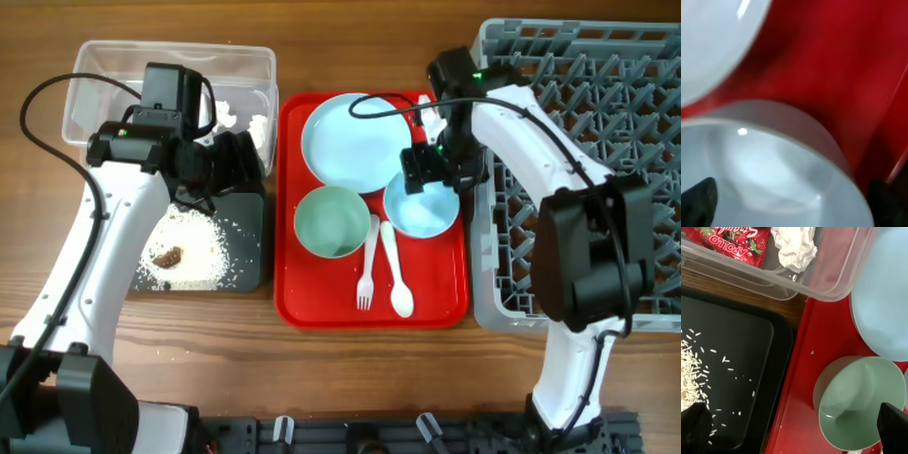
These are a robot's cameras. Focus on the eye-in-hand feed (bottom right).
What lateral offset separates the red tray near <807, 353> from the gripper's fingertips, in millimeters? 16 mm right, approximately.
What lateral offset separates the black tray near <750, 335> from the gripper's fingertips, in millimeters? 48 mm left, approximately.
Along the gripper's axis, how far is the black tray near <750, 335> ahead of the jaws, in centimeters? Something like 13.3 cm.
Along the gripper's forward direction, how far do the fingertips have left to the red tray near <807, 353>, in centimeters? 14.7 cm.
